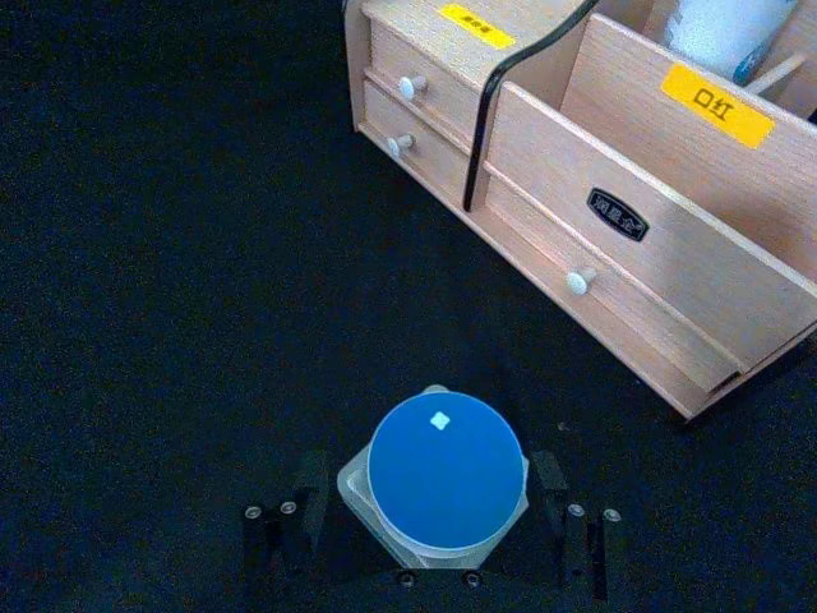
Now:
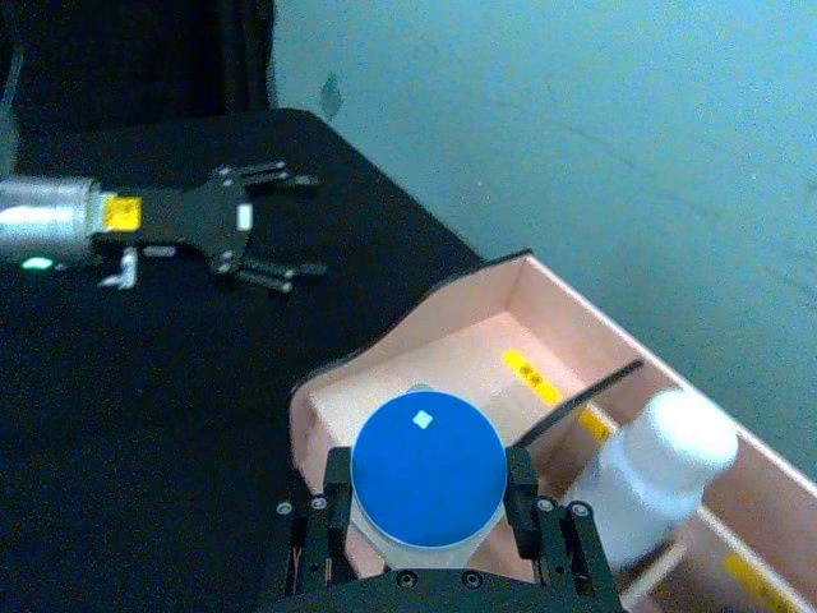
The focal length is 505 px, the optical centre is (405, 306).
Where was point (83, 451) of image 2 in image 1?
[135, 138]
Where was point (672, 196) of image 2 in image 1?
out of view
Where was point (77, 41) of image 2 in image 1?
out of view
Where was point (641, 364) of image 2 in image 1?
out of view
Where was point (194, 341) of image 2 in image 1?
[221, 46]
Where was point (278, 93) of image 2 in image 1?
out of view
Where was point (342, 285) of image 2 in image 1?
out of view
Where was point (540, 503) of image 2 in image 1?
on the gripper
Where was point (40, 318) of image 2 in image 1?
[51, 42]
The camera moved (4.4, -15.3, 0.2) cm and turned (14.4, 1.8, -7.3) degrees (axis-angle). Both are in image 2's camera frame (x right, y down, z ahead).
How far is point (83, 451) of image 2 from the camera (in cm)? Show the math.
Same point in image 1: (135, 138)
Lens distortion: small
Without the rotation = (135, 138) rotated by (-14.4, -1.8, 7.3) degrees = (145, 237)
Shift in y = 237 - 451 = -214 px
Pixels from centre = 237 - 306 = -69 px
Depth = (focal length * move down - pixels from centre * move ahead) / shift = (505 * (-15.3) - (-69) * 0.2) / (-214) = (-7726.5 - (-13.8)) / (-214) = -7712.7 / (-214) = 36.0 cm
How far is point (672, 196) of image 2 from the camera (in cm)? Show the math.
Same point in image 1: out of view, so can't triangulate
Depth by eye ~ 38.3 cm
